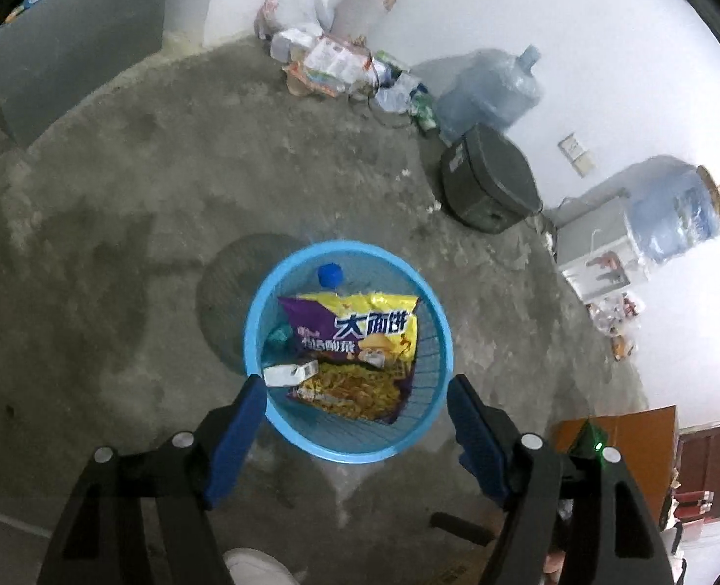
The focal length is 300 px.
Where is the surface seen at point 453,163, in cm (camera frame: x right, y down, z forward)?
(25.5, -35.3, 74.5)

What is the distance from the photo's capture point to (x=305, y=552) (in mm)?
407

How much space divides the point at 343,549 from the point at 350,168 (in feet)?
2.83

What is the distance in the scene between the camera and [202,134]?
1.917ft

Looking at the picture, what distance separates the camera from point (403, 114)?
89.4 cm

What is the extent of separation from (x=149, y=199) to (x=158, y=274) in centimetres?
17.4

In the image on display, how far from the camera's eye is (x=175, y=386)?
1.407ft

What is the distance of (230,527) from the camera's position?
0.37 metres

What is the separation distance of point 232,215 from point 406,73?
0.81m

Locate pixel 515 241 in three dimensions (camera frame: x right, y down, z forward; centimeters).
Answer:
(52.2, -17.5, 91.9)

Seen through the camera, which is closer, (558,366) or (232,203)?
(232,203)

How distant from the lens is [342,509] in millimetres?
468

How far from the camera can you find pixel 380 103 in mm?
815

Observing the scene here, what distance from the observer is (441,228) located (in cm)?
77.6

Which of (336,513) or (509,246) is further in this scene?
(509,246)

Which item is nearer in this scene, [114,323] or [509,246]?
[114,323]

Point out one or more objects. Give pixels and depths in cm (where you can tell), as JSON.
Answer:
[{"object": "small white cardboard carton", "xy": [287, 373]}, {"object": "blue plastic bottle cap", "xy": [330, 274]}, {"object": "yellow-and-purple crinkled noodle snack packet", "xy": [358, 354]}, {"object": "round blue plastic mesh wastebasket", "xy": [429, 363]}, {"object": "bare grey concrete floor", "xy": [108, 230], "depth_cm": 44.2}]

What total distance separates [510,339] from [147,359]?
0.86m
